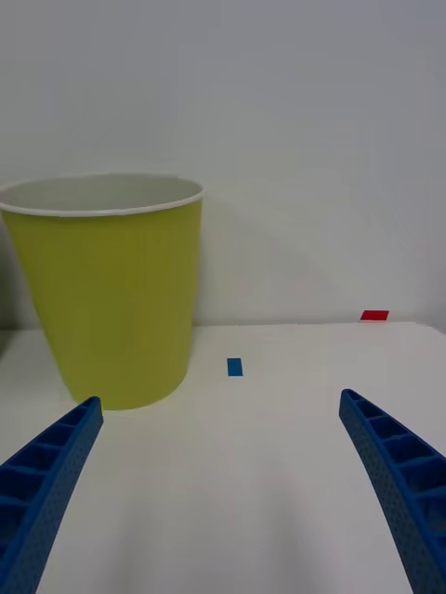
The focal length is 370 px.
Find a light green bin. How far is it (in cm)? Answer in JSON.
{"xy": [117, 297], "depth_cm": 33.7}
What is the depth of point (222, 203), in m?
0.490
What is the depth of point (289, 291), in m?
0.565
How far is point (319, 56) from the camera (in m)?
0.411
